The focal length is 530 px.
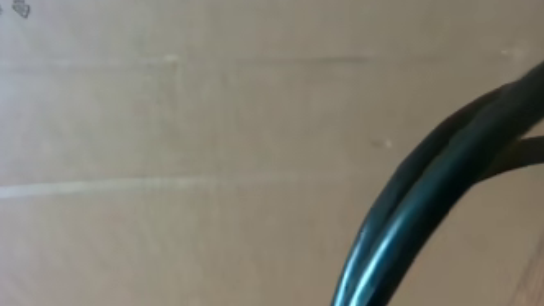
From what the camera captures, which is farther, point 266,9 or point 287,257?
point 287,257

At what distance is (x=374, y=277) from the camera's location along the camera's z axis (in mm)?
72

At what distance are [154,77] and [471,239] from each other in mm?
419

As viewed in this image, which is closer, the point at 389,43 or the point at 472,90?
the point at 389,43

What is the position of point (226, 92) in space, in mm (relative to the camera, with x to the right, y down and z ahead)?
(-38, -52, 478)

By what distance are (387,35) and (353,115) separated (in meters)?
0.088

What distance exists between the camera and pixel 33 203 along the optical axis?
56.2 cm

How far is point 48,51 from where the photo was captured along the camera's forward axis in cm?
44.7

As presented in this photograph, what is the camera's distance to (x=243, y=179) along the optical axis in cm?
55.1

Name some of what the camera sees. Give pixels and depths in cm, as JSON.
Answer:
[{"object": "cardboard wall", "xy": [146, 107], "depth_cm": 48.6}]

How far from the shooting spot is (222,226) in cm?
59.9

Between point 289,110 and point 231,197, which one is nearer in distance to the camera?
point 289,110

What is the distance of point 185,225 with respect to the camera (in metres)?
0.594

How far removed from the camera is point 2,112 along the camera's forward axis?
48.5cm

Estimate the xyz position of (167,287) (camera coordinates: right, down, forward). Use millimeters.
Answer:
(-127, 168, 673)

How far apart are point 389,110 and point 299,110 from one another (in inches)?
3.37

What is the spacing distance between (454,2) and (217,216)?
326 millimetres

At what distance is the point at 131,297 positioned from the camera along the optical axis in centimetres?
68.4
